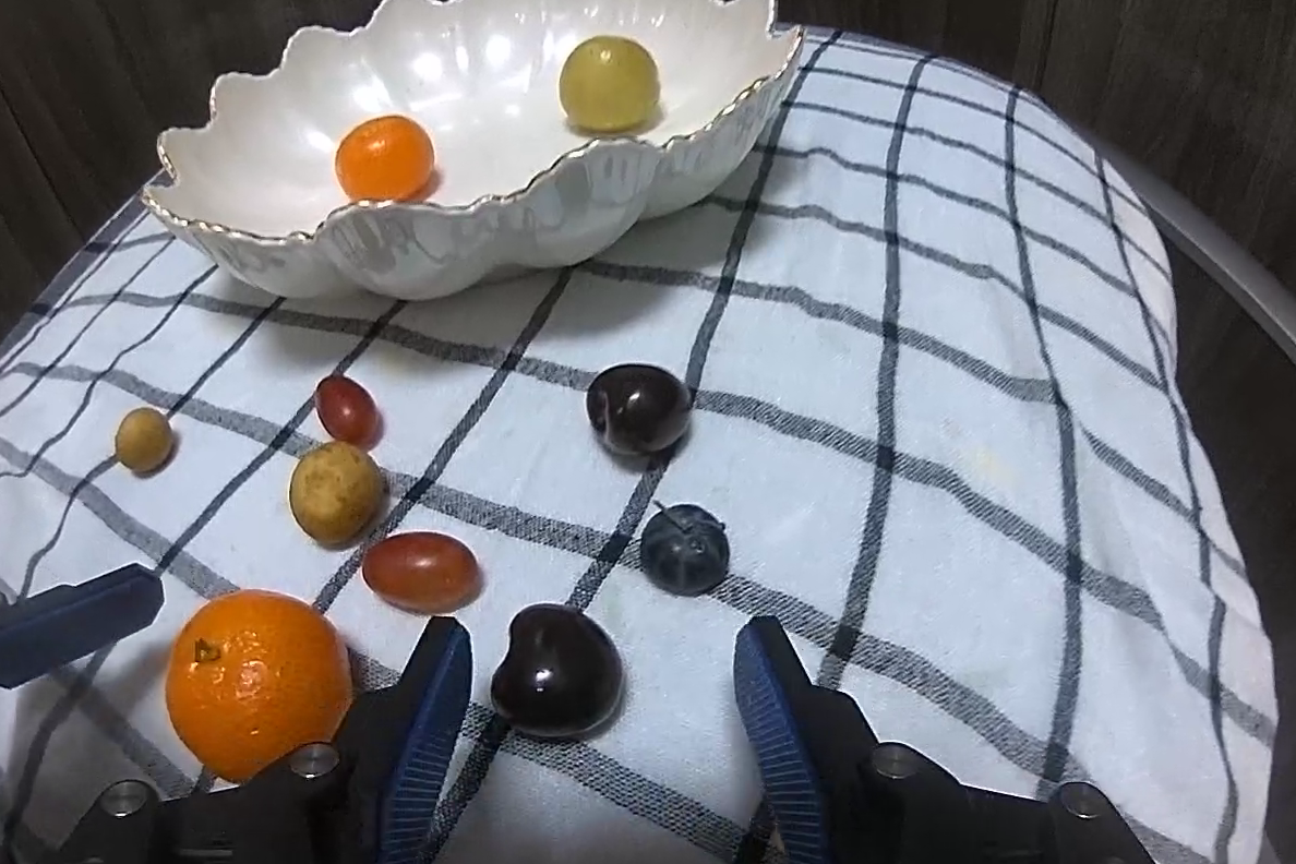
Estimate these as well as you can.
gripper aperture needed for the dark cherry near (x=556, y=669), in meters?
0.025 m
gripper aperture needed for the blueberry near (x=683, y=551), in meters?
0.021 m
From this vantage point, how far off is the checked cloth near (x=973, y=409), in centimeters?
17.5 cm
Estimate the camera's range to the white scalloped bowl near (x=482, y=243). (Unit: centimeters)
18.4 cm
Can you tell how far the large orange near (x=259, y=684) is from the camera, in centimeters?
11.8 cm
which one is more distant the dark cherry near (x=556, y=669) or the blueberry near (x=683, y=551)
The blueberry
